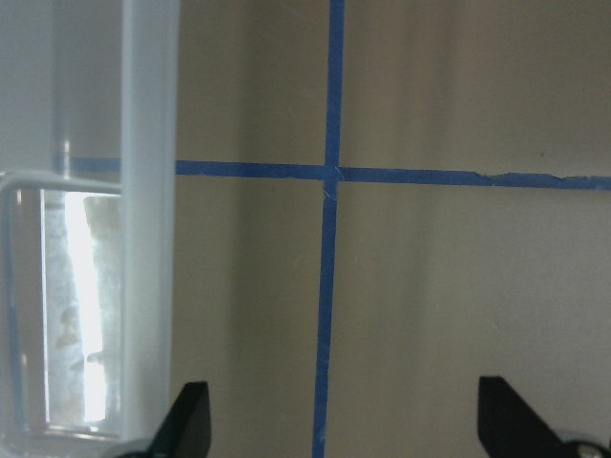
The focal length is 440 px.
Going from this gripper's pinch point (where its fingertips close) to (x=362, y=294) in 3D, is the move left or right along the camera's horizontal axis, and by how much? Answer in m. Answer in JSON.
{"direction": "right", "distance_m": 0.029}

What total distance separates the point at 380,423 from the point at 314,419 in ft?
0.169

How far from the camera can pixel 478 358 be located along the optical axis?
0.338 m

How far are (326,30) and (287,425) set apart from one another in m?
0.290

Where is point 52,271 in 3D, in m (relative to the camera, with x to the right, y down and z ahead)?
(-0.182, 0.030, 0.317)

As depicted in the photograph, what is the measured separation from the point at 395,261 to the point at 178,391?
191 mm

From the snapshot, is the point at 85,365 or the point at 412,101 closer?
the point at 412,101

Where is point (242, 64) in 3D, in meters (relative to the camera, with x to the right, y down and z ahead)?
(-0.044, -0.110, 0.298)

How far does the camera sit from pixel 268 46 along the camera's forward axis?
0.296 m

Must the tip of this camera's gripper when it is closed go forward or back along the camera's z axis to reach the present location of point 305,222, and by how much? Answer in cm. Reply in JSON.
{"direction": "forward", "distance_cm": 15.7}

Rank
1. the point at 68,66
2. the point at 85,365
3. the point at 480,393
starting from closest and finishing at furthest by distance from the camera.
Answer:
the point at 480,393, the point at 68,66, the point at 85,365

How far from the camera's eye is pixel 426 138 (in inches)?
12.20

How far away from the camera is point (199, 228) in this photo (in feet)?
1.035

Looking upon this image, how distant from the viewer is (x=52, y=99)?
0.975 feet

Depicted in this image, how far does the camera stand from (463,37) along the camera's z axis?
299 mm

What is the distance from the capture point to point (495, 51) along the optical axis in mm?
301

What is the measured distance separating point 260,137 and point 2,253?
0.201 metres

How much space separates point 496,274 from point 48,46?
0.349m

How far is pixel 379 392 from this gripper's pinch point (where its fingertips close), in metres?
0.198

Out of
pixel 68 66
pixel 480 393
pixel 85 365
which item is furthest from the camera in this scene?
pixel 85 365

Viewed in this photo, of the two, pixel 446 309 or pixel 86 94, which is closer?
pixel 86 94

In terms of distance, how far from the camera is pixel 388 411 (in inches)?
13.53

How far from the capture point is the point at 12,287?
1.044 ft

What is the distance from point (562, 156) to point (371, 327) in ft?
0.602

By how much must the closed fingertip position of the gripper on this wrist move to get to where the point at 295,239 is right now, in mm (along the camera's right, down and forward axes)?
(-20, -50, 159)

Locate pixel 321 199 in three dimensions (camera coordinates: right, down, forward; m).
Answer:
(0.010, -0.021, 0.315)
